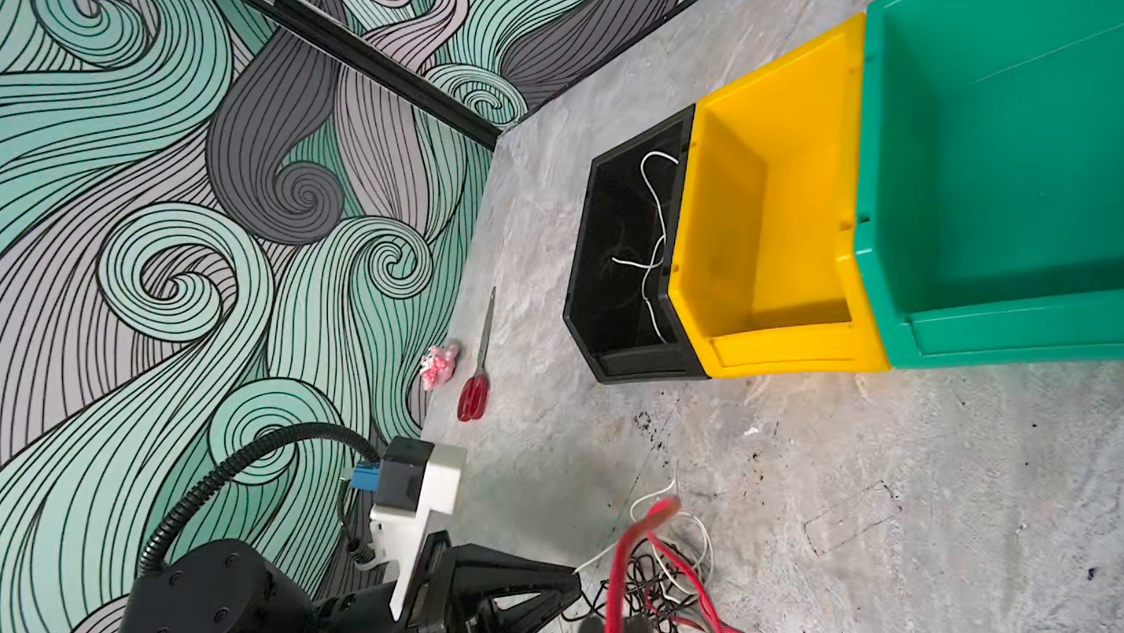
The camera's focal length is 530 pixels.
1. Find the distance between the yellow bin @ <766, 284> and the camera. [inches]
Roughly 15.1 in.
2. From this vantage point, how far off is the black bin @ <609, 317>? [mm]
I'd say 458 mm.
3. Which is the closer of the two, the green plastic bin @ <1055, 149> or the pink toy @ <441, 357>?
The green plastic bin is closer.
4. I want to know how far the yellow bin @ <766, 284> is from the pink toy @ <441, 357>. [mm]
Best guess: 501 mm.
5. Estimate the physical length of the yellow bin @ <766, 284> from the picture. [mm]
Probably 182 mm.
